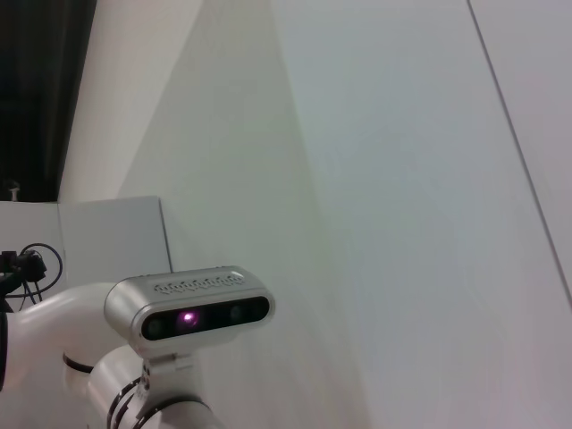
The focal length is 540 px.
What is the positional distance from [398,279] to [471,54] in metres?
0.21

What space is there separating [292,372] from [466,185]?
13.53 inches

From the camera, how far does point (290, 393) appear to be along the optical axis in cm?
68.0

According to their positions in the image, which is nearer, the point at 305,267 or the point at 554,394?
the point at 554,394

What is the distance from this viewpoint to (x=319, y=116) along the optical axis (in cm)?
61.0

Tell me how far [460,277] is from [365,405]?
0.19 m

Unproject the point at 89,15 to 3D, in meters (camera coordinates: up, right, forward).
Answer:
(0.548, -0.553, 1.496)

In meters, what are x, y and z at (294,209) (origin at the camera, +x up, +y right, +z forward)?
(0.007, 0.003, 0.656)

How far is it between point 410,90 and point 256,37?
0.964 ft

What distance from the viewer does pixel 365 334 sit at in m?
0.56

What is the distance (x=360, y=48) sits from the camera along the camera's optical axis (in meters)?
0.55

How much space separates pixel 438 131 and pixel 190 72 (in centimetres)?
54.2

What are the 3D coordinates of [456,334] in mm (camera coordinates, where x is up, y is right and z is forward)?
(-102, 141, 468)

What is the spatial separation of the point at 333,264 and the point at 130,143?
0.76 metres

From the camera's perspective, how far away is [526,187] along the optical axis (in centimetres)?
41.1

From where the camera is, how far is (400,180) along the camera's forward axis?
51.3cm

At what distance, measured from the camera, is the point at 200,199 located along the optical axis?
2.884 feet

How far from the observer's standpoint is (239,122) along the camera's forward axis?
0.76 m

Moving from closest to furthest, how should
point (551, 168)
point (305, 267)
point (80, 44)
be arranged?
point (551, 168)
point (305, 267)
point (80, 44)

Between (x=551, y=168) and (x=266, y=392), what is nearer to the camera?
(x=551, y=168)

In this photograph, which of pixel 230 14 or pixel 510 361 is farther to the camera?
pixel 230 14

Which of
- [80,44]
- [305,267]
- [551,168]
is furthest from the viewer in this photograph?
[80,44]

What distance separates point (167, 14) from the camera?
98.0 centimetres
